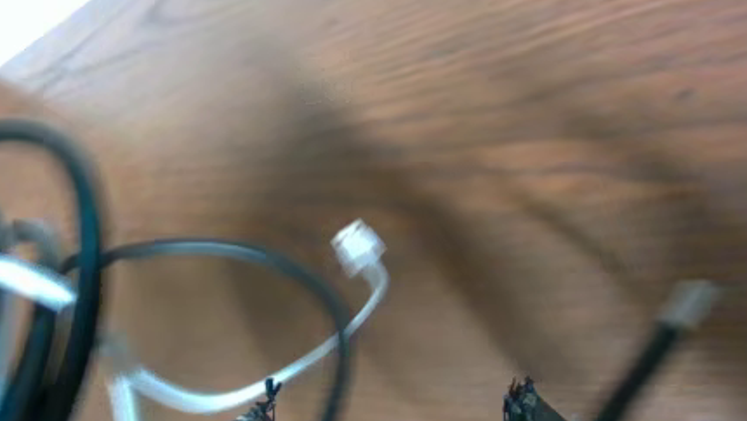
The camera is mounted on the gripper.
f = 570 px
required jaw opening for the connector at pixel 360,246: 22 millimetres
